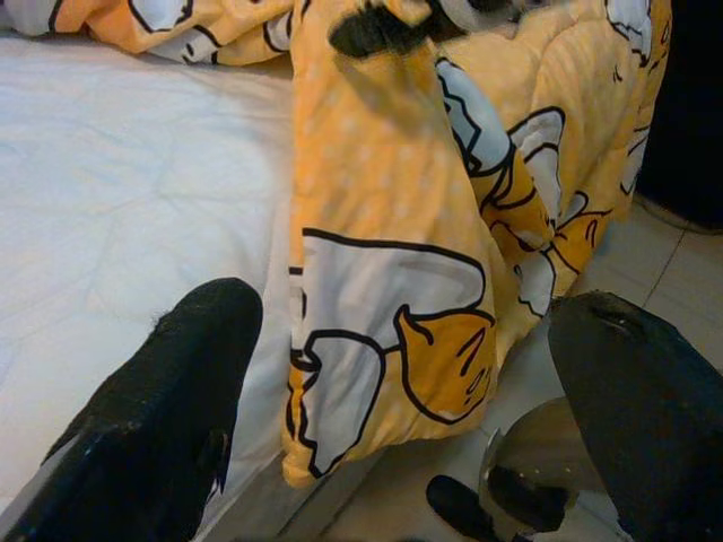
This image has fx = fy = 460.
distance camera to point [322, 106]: 0.34 meters
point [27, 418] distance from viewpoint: 0.25 meters
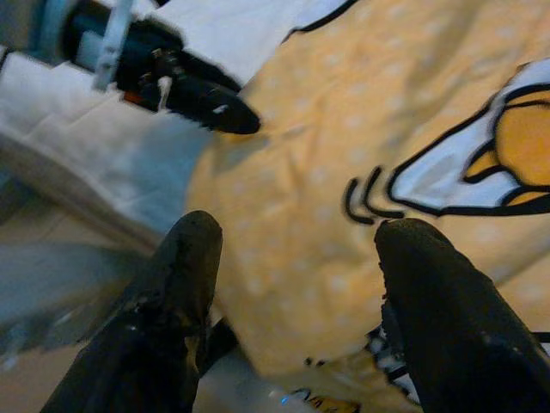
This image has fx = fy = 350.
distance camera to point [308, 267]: 0.25 meters
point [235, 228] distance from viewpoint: 0.28 meters
